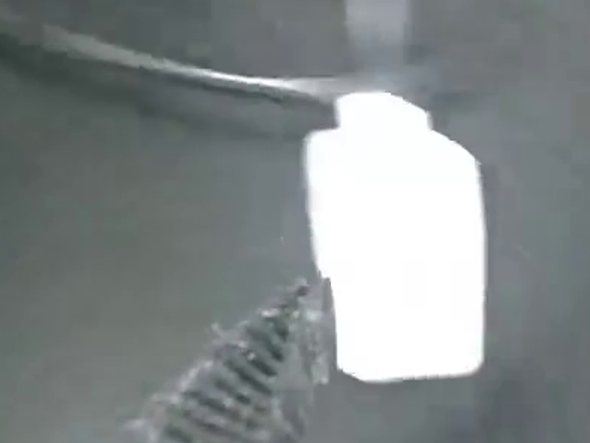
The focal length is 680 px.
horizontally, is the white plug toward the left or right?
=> Right.
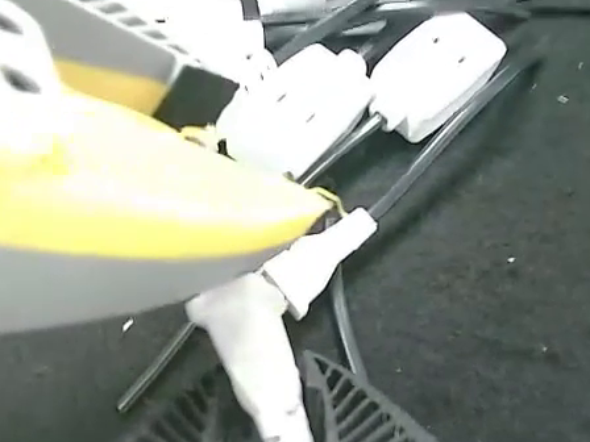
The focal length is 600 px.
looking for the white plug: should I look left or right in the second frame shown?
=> Right.
